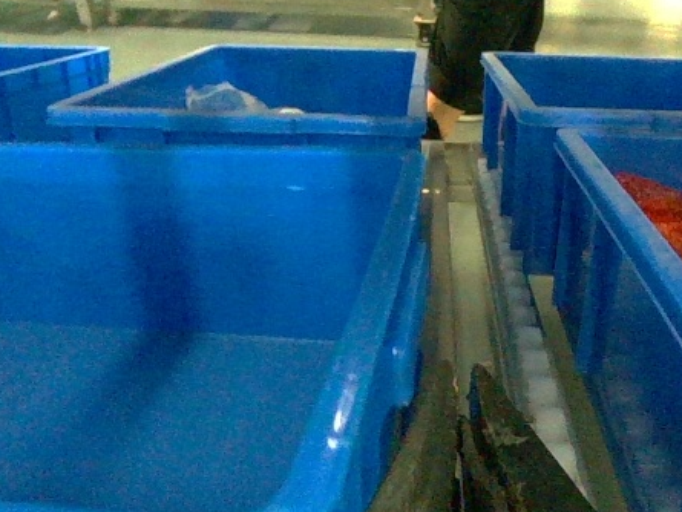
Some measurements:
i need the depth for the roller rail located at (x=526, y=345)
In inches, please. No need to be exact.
Maybe 21 in.
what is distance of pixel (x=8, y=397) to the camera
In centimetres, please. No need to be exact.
About 48 cm.
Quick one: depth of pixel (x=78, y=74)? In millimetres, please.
Looks like 955 mm.
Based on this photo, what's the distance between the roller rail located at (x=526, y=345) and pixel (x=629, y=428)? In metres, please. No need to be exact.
Roughly 0.17 m.
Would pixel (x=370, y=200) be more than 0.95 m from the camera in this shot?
No.
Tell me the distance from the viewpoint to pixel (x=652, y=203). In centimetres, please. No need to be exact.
Roughly 48 cm.
